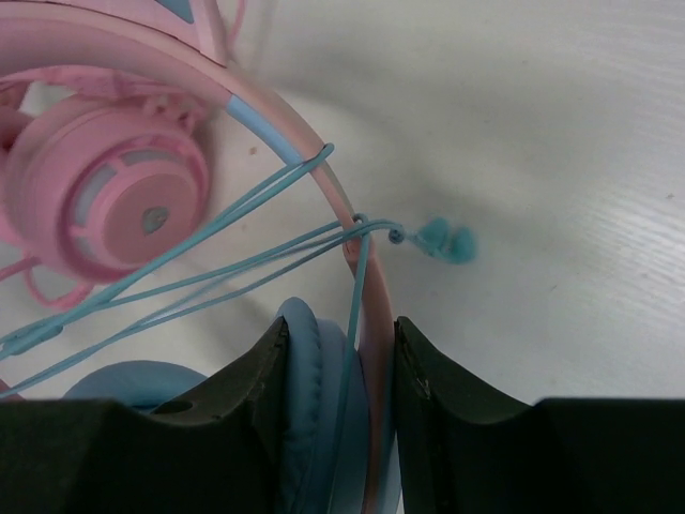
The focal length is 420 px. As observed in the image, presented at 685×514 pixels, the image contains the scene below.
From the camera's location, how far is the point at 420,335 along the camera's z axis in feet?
0.398

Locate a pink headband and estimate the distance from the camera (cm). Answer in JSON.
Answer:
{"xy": [280, 129], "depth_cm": 10.3}

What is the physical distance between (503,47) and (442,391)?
169mm

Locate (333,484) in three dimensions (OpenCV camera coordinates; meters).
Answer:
(-0.004, 0.056, 0.104)

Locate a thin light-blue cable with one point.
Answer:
[215,281]

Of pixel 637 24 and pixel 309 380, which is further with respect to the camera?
pixel 637 24

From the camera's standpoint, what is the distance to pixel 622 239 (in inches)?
7.07

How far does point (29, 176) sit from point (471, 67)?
0.205 m

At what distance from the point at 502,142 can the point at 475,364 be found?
0.110 meters

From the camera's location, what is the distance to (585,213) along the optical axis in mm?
184

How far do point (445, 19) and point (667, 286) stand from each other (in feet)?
0.504

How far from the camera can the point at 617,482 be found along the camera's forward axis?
31 millimetres

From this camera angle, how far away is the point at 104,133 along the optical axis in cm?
19.1

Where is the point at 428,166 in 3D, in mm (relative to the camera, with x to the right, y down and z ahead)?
(40, -46, 210)

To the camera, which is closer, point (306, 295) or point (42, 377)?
point (306, 295)

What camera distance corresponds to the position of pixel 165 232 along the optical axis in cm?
23.3

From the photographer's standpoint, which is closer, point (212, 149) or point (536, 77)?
point (536, 77)

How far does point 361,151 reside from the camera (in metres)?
0.223

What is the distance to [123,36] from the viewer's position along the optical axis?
0.305 ft
